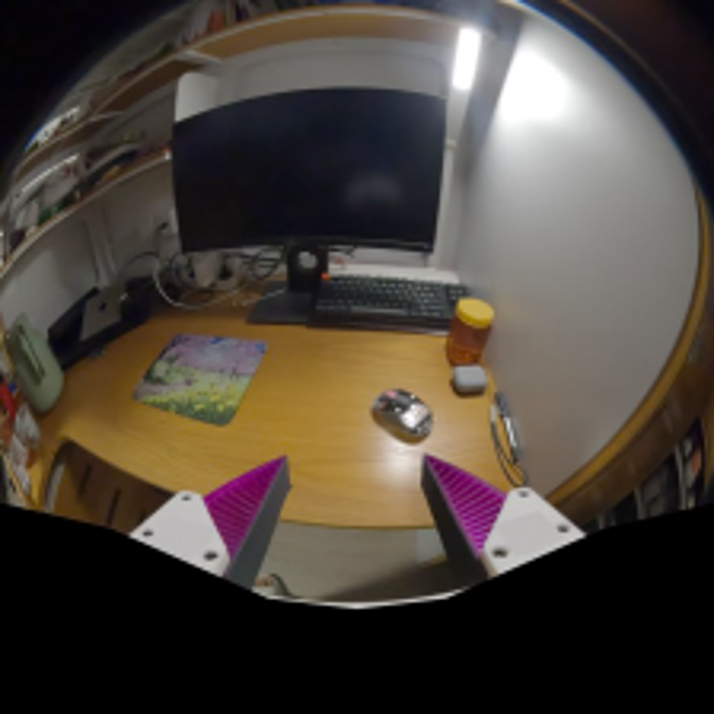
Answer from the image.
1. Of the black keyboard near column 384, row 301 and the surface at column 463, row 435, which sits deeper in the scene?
The black keyboard near column 384, row 301.
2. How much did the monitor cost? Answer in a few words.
Can't tell from the photo.
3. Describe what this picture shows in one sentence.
A wide-angle view of a wooden desk with a switched-off monitor, a keyboard, a mouse, a floral mouse mat and a yellow-lidded container, with two gripper fingers in the foreground.
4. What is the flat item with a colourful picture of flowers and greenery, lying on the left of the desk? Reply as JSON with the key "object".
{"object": "mouse mat"}
